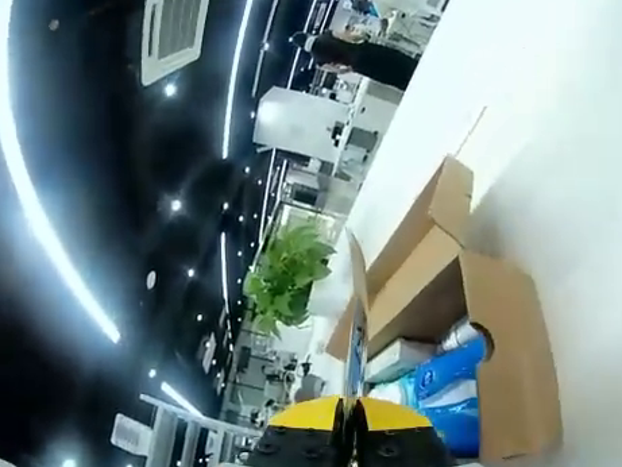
pixel (x=169, y=149) z distance from camera = 2.81 m.
distance from camera to pixel (x=316, y=50) = 2.26 m.
distance from camera to pixel (x=255, y=172) = 5.99 m.
farther from viewpoint pixel (x=482, y=390) vs pixel (x=172, y=342) = Pixel (x=172, y=342).
measured depth of pixel (x=230, y=316) = 5.45 m.
